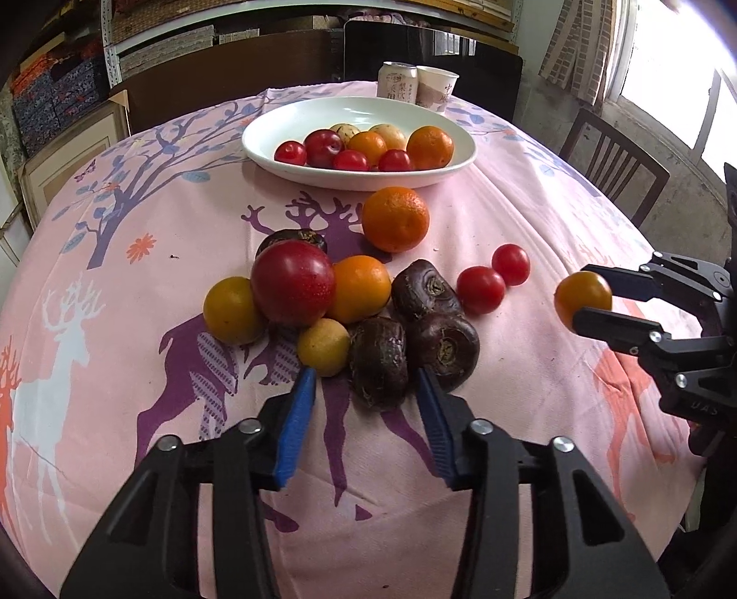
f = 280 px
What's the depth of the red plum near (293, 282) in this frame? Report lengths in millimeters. 117 millimeters
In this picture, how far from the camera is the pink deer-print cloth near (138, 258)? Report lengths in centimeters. 17.8 centimeters
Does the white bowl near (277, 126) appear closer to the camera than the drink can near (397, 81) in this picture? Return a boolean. true
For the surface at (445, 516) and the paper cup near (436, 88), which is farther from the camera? the paper cup near (436, 88)
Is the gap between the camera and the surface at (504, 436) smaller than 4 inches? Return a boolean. true
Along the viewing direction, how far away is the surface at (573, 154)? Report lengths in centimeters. 100.4 centimeters
